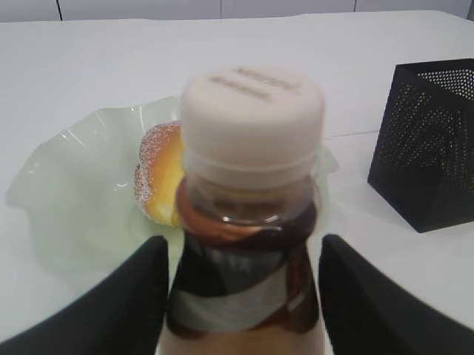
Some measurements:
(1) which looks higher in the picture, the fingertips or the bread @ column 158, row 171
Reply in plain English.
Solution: The bread @ column 158, row 171 is higher in the picture.
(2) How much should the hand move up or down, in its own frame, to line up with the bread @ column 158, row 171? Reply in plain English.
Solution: It's 24mm down in the gripper's frame.
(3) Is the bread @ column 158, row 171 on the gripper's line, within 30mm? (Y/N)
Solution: N.
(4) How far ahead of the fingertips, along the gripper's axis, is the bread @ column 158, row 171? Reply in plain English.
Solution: The bread @ column 158, row 171: 138mm.
